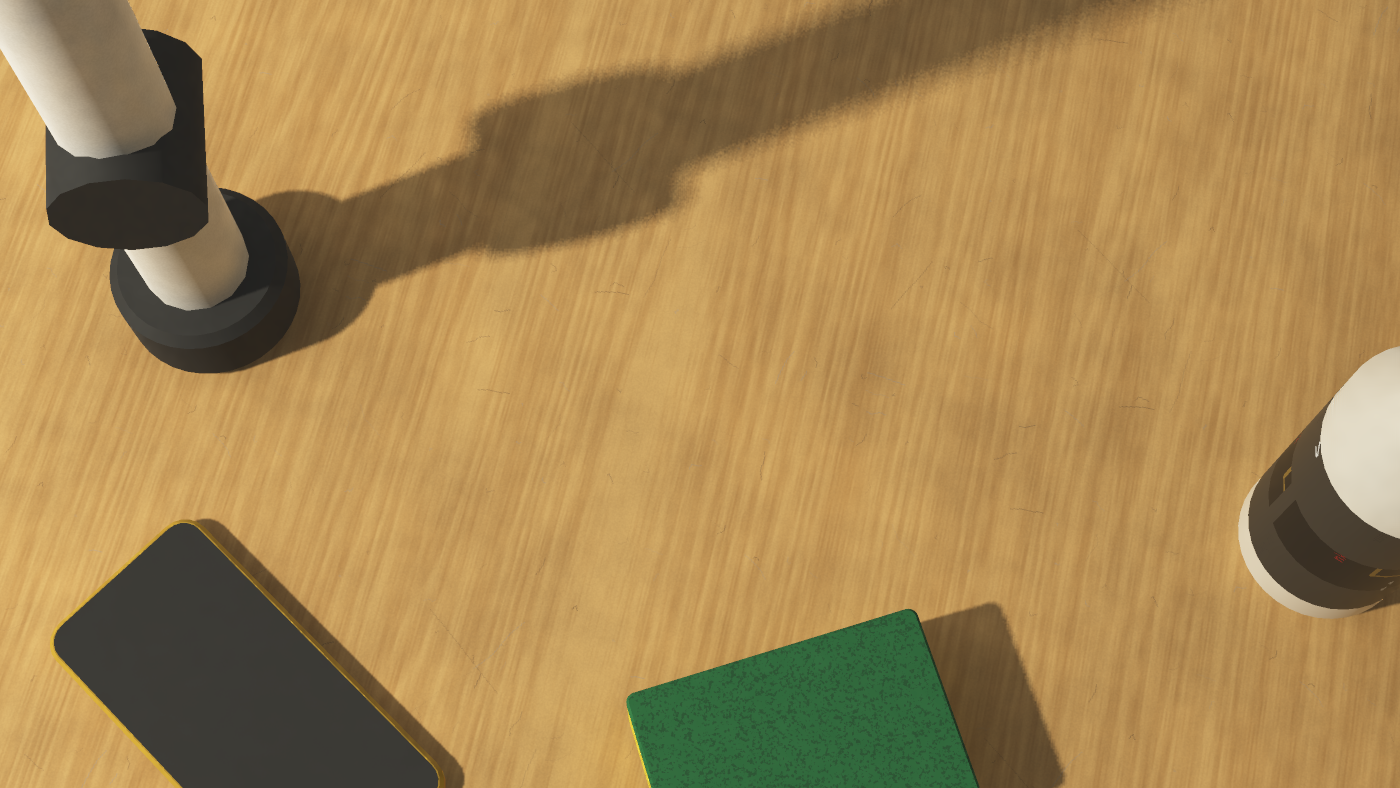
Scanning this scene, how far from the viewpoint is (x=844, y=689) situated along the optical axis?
2.352 ft

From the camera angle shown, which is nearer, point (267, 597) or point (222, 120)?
point (267, 597)

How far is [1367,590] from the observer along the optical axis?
719 millimetres

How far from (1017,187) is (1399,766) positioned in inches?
10.90

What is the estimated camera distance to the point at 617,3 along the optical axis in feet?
2.804

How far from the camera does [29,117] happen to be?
833mm

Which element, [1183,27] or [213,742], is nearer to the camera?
[213,742]

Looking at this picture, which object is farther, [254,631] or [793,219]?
[793,219]

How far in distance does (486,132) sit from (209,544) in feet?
0.690

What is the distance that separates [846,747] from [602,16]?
1.116 feet

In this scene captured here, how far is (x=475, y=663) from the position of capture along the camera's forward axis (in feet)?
2.467

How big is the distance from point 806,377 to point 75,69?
1.055 ft

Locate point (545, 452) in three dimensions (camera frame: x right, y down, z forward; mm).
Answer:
(-62, 23, 782)

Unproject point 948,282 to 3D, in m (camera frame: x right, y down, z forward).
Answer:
(0.103, -0.046, 0.809)

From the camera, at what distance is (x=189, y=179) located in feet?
2.154

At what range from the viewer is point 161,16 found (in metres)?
0.851

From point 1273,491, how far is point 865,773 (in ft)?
0.607

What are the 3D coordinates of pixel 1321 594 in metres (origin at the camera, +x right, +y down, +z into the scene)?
(0.234, 0.075, 0.734)

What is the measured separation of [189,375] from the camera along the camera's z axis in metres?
0.792

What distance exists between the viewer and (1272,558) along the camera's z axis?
29.15 inches

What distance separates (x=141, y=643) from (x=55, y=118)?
22.1 cm
